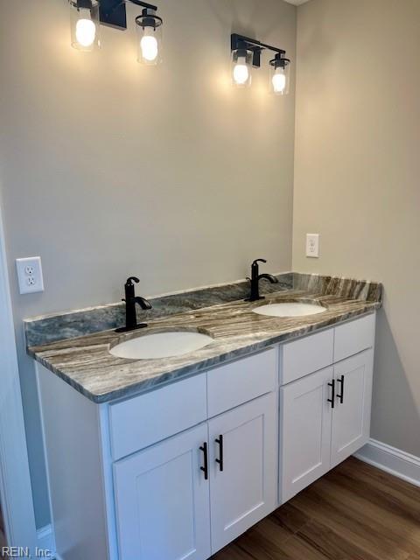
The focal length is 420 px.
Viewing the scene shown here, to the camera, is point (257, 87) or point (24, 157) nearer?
point (24, 157)

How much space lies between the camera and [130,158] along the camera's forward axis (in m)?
1.62

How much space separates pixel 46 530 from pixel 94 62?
171 centimetres

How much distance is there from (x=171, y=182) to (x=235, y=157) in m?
0.41

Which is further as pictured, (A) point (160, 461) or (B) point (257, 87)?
(B) point (257, 87)

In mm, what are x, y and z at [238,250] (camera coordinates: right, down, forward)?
(140, -145, 2057)

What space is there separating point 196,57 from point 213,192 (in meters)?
0.57

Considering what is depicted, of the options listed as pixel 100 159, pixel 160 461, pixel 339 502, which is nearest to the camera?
pixel 160 461

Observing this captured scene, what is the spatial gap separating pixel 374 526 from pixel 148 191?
64.8 inches

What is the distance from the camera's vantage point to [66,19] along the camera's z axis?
1404 mm

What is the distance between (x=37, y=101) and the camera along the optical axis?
1.37 meters

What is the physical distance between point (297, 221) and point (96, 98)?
4.03 ft

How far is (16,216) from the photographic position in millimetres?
1371

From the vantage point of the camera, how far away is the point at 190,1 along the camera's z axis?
1.73 meters

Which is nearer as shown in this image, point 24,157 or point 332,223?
point 24,157

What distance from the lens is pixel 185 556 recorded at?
52.2 inches

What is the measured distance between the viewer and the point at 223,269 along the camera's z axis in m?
2.01

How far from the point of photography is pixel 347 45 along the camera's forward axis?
77.1 inches

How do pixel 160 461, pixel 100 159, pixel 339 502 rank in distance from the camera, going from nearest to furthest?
pixel 160 461
pixel 100 159
pixel 339 502

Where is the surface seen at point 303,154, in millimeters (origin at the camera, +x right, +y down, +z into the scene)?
(494, -666, 2209)

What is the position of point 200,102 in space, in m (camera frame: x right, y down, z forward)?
(-0.04, -0.77, 1.82)

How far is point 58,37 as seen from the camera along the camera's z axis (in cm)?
139

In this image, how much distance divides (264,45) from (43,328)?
157 cm
